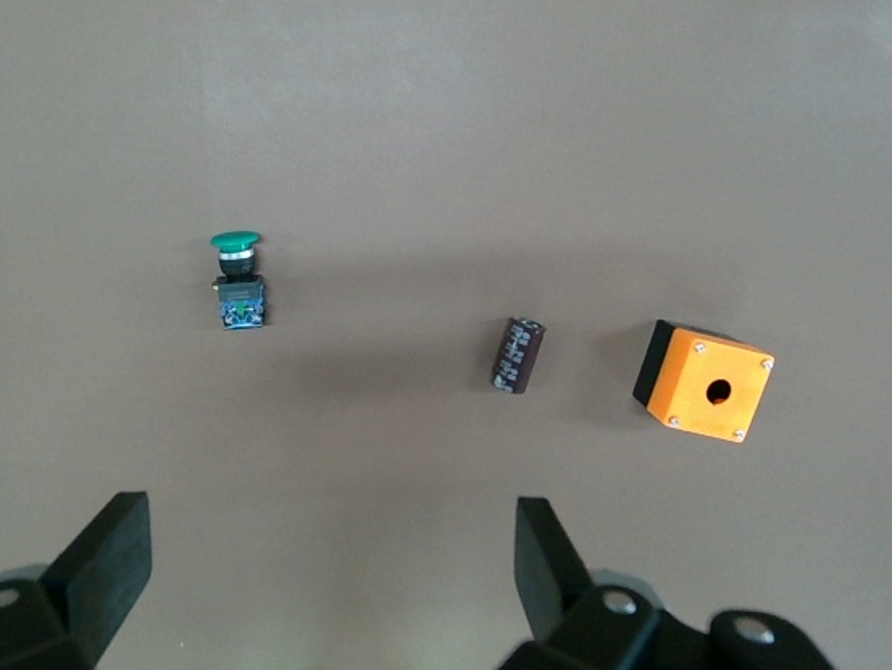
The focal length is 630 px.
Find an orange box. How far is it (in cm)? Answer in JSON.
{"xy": [704, 378], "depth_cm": 50.3}
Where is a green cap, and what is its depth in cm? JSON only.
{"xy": [234, 241], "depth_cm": 50.0}
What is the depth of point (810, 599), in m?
0.62
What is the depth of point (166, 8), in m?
0.49
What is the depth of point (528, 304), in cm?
55.1
